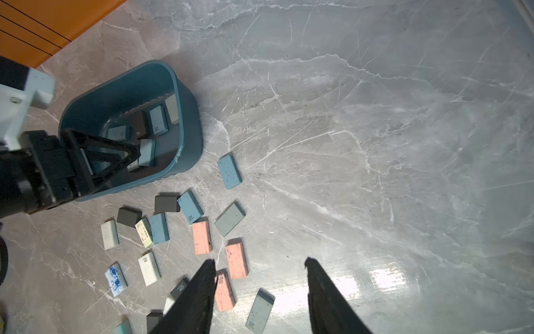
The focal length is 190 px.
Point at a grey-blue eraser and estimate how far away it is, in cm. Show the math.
Position in the image: (190, 206)
Edge pixels: (182, 194), (197, 219)
Span in the image = sqrt((197 - 182)**2 + (219 - 194)**2) = 29 px
True span ~ 4.5 cm
Distance from the camera = focal length * true span / span in the image = 190 * 4.5 / 29 = 29.5 cm
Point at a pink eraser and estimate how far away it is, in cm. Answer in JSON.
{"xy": [201, 227], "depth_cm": 29.1}
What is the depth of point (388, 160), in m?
0.238
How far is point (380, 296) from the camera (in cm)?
22.7
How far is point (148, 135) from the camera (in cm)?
34.5
